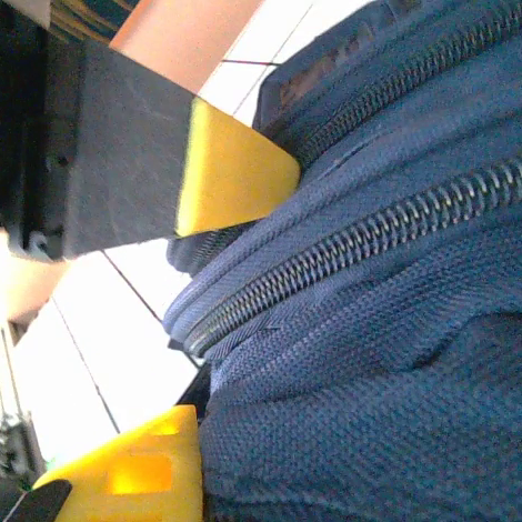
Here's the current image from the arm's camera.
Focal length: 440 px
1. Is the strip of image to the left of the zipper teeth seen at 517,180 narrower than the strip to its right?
no
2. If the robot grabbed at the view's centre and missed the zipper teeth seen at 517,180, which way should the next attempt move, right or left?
right
